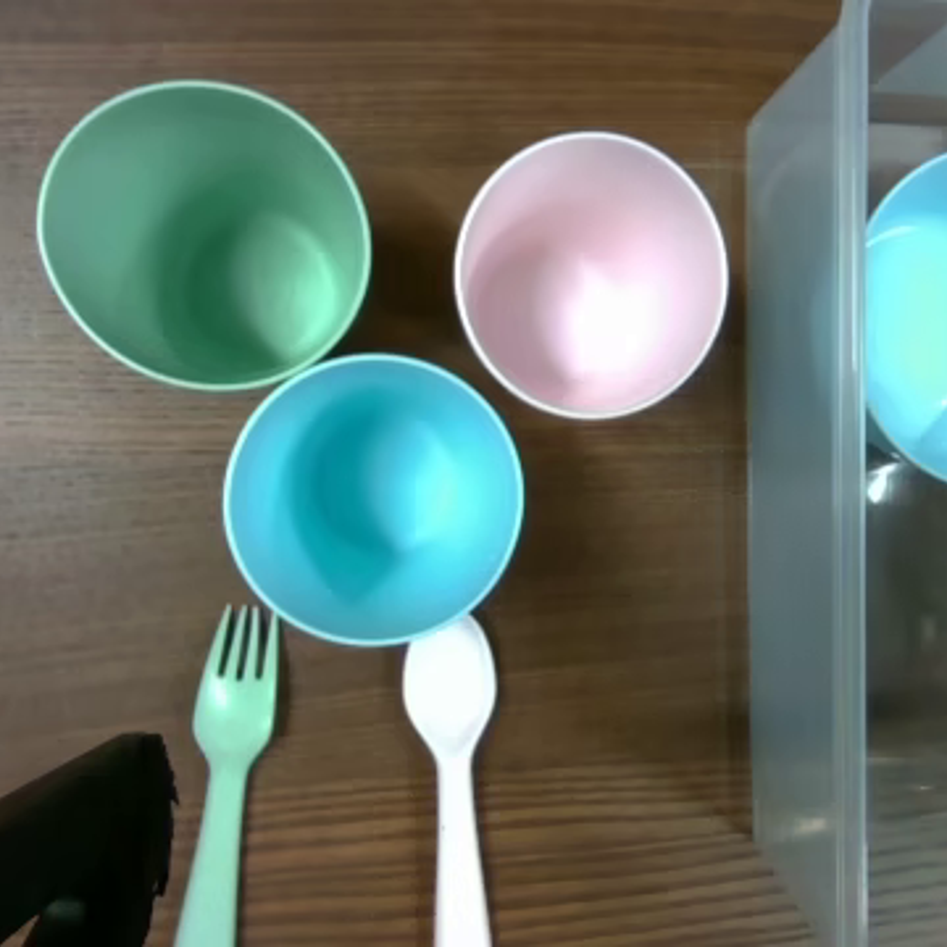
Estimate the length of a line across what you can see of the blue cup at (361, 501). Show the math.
Real size ≈ 7.6 cm
Edges: (224, 501), (522, 501)
Size in the image = 522 - 224 = 298 px
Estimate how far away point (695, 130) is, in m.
0.322
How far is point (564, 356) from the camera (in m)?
0.312
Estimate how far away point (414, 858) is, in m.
0.314
